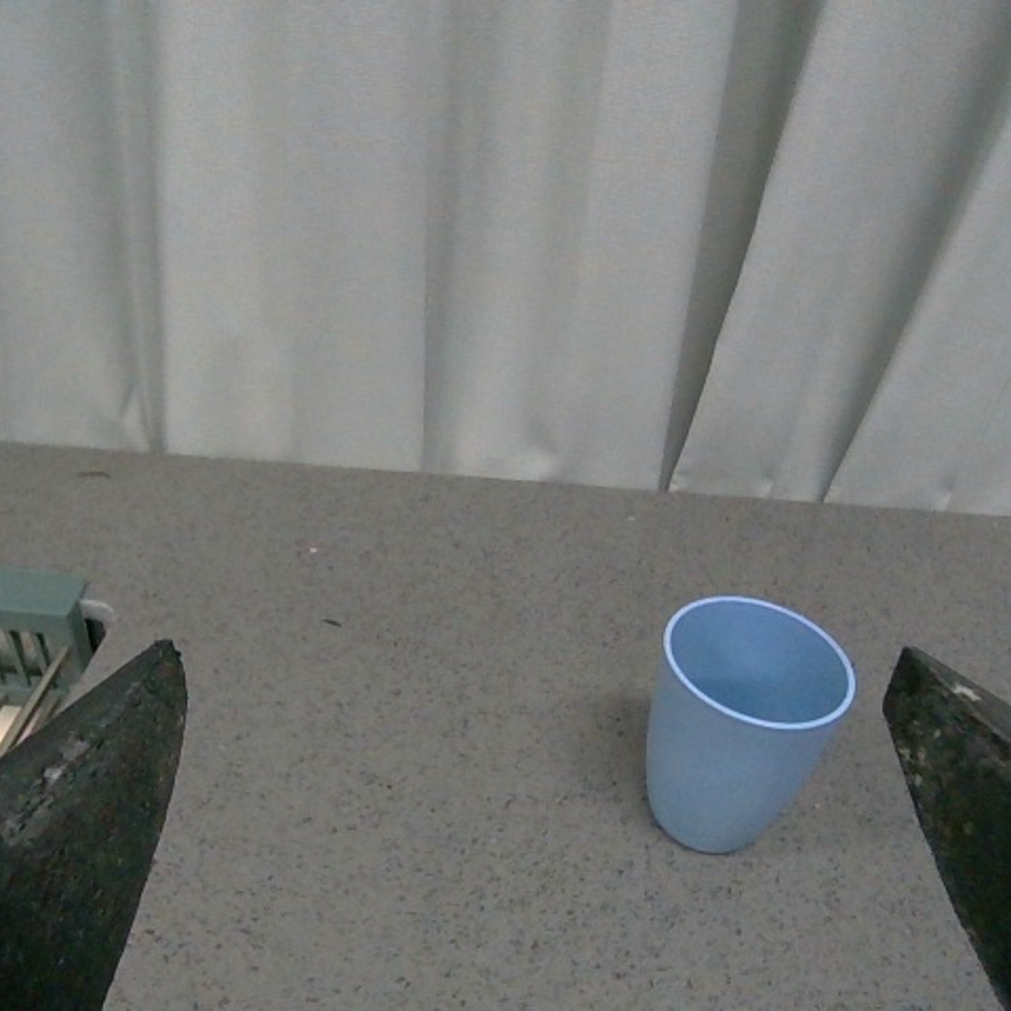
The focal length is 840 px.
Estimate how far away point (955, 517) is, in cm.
66.1
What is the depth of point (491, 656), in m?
0.495
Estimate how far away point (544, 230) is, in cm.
56.1
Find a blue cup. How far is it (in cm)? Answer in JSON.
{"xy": [755, 689], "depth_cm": 40.0}
